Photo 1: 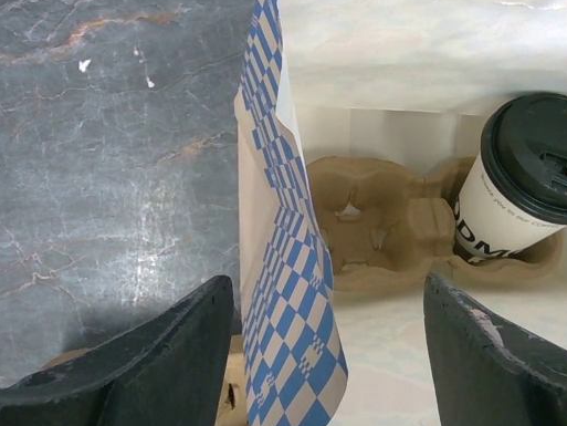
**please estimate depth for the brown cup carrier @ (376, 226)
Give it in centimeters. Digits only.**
39.1

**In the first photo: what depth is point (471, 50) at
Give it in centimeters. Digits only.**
23.5

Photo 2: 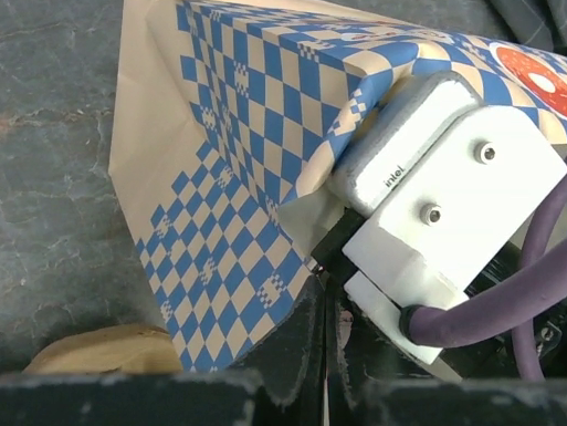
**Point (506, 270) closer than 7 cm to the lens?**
No

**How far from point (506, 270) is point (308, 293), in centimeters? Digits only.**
9.0

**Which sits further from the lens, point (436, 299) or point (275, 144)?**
point (275, 144)

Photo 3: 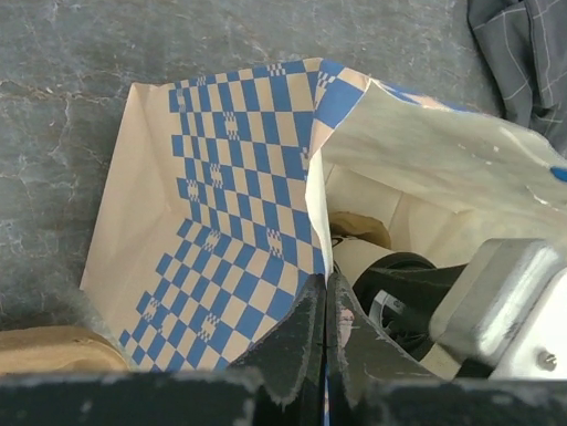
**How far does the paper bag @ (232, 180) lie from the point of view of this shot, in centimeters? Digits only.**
20.0

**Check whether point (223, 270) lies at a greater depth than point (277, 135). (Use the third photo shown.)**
Yes

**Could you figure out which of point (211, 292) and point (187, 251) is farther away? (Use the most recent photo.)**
point (187, 251)

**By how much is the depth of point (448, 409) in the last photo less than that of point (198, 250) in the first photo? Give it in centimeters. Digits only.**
36.1

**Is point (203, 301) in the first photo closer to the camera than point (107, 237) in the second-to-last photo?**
Yes

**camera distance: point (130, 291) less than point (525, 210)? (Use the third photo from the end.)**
No

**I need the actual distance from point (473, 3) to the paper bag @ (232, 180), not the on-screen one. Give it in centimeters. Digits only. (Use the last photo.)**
50.3

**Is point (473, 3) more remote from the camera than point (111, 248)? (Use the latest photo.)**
Yes

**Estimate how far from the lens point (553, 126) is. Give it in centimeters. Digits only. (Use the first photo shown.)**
28.1

